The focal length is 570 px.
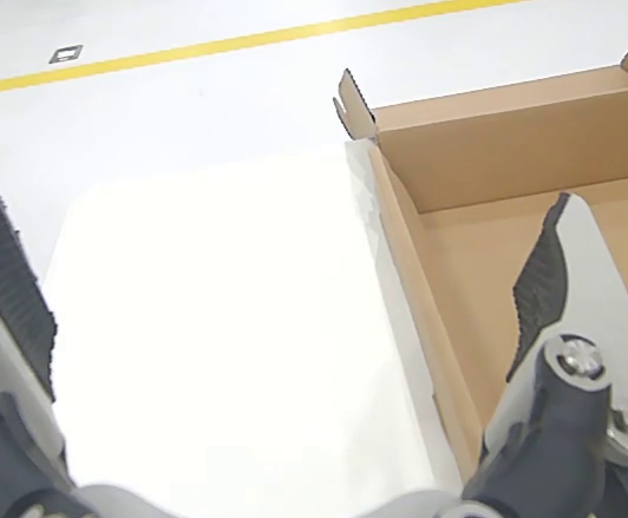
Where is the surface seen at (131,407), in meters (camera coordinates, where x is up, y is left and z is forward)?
(-0.087, 0.107, 0.339)

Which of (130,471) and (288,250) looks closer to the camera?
(130,471)

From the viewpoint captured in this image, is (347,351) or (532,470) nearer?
(532,470)

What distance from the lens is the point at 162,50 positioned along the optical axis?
2.05 meters

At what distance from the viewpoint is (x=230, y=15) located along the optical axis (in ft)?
7.08

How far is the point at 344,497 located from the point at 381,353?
83 mm

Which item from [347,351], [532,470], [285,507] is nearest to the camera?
[532,470]

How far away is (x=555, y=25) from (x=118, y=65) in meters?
1.56

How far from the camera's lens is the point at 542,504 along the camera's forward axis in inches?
2.89

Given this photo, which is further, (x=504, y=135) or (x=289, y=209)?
(x=289, y=209)

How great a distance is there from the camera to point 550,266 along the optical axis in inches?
4.25

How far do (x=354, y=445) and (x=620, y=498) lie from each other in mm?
238

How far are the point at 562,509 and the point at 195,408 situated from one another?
28.5cm

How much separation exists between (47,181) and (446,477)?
1631mm

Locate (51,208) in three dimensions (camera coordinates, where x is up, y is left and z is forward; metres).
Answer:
(0.138, 0.744, 1.542)

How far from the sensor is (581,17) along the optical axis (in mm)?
1857

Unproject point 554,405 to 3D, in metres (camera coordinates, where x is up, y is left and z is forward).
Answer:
(-0.019, -0.032, 0.081)

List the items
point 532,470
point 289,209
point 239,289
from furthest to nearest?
1. point 289,209
2. point 239,289
3. point 532,470

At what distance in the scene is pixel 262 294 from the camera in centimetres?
38.2

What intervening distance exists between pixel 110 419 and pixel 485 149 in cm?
29.8

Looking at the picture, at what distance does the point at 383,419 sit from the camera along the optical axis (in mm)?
320

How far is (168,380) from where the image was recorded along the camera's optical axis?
0.35 metres

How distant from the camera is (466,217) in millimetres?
405
